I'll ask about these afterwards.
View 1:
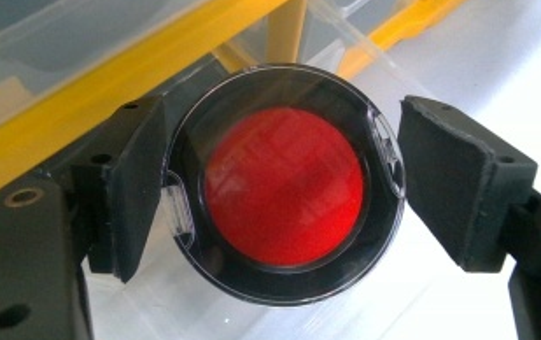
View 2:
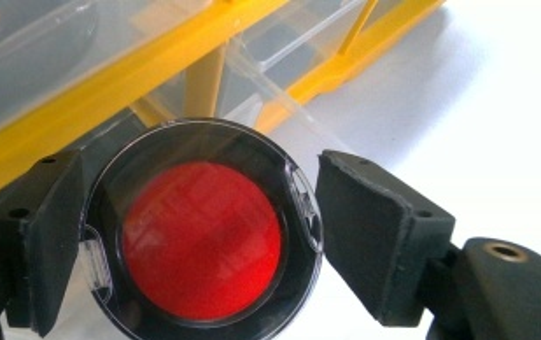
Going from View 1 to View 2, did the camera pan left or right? right
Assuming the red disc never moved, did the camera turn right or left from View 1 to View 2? right
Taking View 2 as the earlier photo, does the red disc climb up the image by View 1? yes
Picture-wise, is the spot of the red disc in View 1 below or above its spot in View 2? above
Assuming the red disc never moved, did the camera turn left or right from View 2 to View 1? left
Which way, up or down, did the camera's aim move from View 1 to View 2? up
